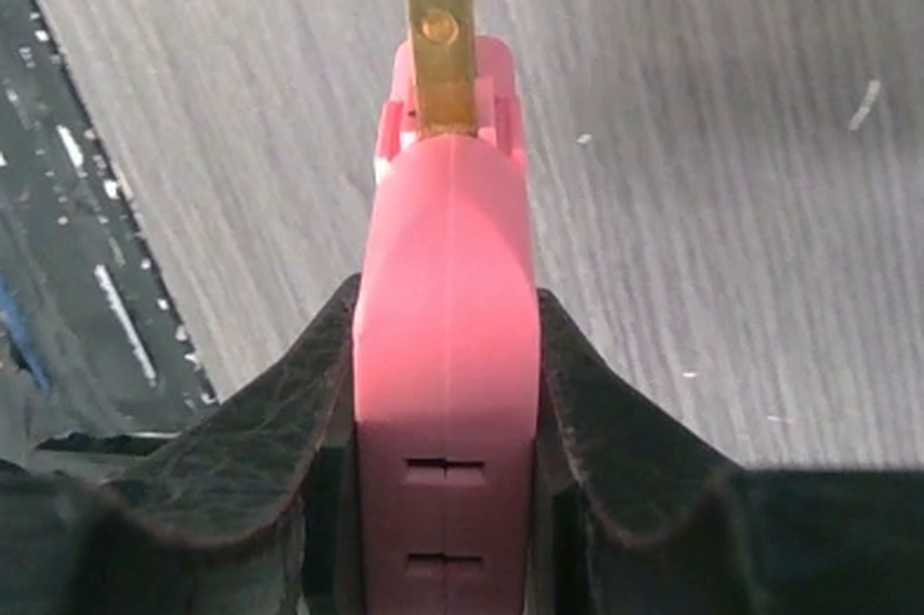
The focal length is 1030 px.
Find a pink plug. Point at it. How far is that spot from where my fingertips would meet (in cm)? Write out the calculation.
Where the fingertips would meet: pixel (451, 307), depth ≈ 14.9 cm
Pink plug: pixel (440, 313), depth ≈ 9.2 cm
Forward = object depth - fingertip depth = 9.2 - 14.9 = -5.7 cm
Right of the fingertips ≈ 0.0 cm
Down from the fingertips ≈ -0.6 cm
Distance = √(forward² + right² + down²) = √((-5.7)² + 0.0² + (-0.6)²) = 5.7 cm
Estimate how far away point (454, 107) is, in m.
0.105
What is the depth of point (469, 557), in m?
0.102
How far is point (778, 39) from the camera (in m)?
0.175
